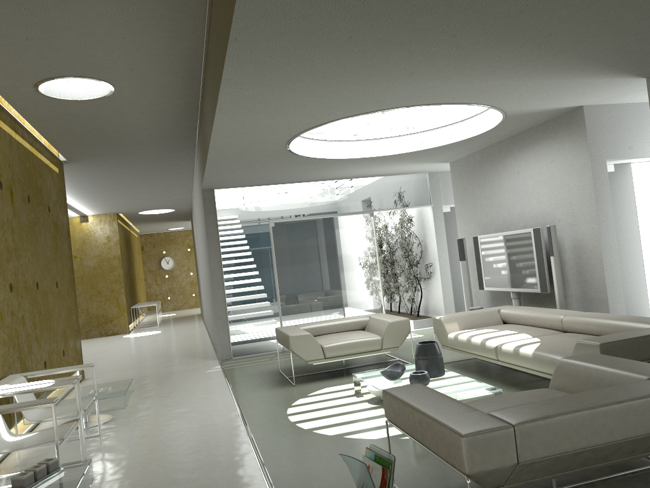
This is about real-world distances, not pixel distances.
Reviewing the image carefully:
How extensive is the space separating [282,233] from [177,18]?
5171 millimetres

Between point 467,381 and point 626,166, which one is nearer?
point 467,381

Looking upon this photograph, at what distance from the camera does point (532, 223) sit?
7087 millimetres

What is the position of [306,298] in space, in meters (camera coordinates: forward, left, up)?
(9.19, 0.30, -0.90)

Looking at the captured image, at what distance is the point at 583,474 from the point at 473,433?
1256 mm

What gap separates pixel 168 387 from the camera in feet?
23.4

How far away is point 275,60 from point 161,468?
2.99 m

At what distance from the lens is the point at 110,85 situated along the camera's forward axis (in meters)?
5.47

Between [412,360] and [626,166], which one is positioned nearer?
[626,166]

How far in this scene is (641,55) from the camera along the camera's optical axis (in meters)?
4.48

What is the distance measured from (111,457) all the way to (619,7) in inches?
191

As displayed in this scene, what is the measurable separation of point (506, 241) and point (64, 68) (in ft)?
17.8

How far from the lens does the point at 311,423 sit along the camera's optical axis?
4.80 m

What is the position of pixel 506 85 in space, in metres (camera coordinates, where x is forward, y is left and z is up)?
(4.90, -1.58, 1.38)

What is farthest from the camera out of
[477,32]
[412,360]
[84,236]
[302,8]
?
[84,236]

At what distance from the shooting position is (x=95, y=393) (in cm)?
519

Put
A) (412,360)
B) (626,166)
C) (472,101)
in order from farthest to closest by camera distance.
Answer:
(412,360) > (626,166) > (472,101)

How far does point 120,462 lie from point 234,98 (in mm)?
2950

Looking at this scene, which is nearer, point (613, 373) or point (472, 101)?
point (613, 373)

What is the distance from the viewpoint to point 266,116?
502cm

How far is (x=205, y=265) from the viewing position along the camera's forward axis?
10767 mm

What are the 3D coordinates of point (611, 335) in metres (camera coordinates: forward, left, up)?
(4.15, -2.11, -0.68)

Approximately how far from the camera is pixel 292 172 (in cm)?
825
